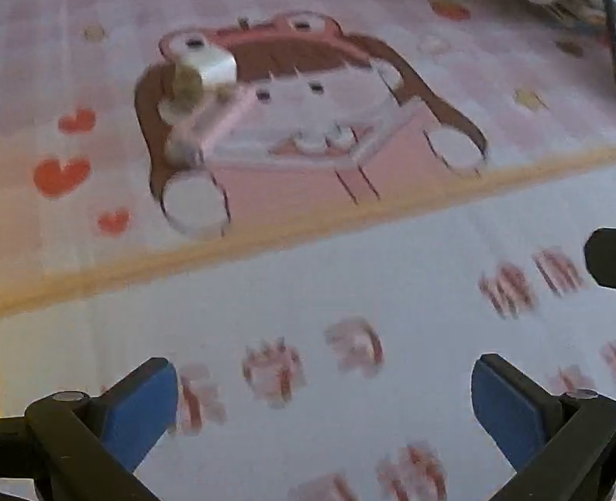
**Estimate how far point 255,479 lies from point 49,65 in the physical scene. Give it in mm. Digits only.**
320

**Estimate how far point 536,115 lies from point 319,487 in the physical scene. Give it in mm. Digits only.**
302

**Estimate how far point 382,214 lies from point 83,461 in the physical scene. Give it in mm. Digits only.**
245

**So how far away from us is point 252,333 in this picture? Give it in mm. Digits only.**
252

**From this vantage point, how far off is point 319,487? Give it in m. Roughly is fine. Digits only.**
0.21

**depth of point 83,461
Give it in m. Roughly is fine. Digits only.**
0.08

